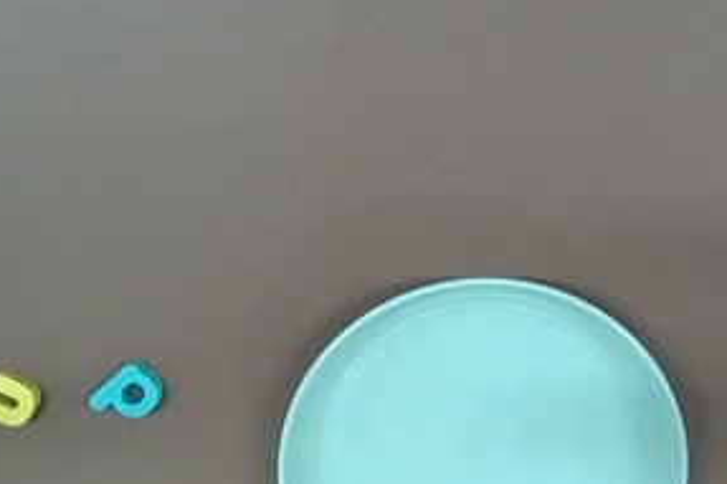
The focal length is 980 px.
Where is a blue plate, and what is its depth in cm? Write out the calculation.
Position in the image: (482, 454)
Opposite edges: (279, 467), (687, 467)
Size in pixels = 687 - 279 = 408 px
Real size ≈ 19.7 cm
Distance from the camera = focal length * real size / size in pixels = 980 * 19.7 / 408 = 47.3 cm
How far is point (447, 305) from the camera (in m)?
0.470
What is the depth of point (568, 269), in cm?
47.4
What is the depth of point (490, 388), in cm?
48.5
